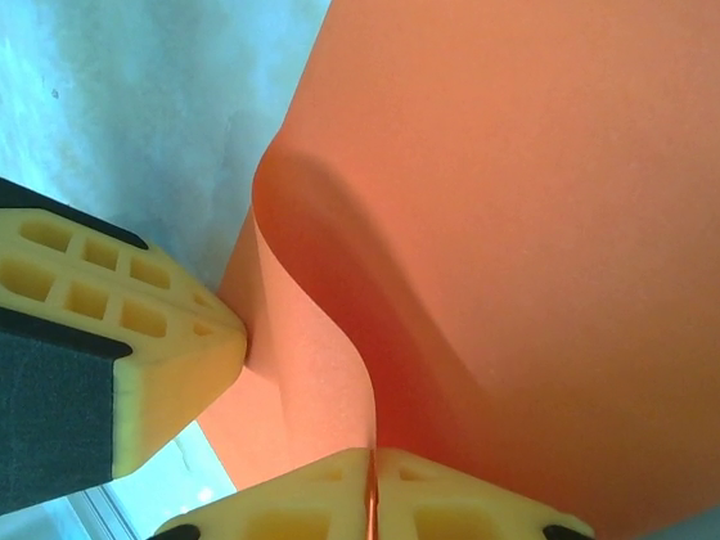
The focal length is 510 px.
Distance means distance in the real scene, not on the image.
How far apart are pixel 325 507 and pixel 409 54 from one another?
71 mm

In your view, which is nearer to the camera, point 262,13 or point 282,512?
point 282,512

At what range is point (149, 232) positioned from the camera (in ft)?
0.515

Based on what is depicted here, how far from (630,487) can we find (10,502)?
11.2cm

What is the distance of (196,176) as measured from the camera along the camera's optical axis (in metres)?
0.133

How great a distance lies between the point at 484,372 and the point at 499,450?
1.5 centimetres

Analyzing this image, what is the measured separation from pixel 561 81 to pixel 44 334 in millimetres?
95

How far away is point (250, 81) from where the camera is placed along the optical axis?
0.363 ft

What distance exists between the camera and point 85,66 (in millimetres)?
161

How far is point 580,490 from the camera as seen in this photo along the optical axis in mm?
79

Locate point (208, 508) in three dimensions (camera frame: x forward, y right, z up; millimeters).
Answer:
(68, -20, -32)

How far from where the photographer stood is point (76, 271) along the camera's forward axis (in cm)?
10.8

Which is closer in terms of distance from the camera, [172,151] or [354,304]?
[354,304]

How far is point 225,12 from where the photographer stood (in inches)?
4.36

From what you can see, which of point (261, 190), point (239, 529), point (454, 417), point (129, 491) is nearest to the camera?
point (239, 529)

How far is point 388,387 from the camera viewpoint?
10.2cm

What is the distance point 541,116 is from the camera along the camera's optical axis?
71 millimetres

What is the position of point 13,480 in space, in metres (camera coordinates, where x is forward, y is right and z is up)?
(0.096, -0.066, -0.040)

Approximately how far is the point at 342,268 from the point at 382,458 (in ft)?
0.125

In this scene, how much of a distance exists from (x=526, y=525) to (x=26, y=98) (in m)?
0.229

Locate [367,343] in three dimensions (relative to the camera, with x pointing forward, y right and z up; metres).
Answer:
(0.103, 0.001, -0.015)

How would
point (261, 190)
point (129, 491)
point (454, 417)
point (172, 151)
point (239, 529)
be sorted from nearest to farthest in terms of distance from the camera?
point (239, 529) → point (454, 417) → point (261, 190) → point (172, 151) → point (129, 491)

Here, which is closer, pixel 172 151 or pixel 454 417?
pixel 454 417
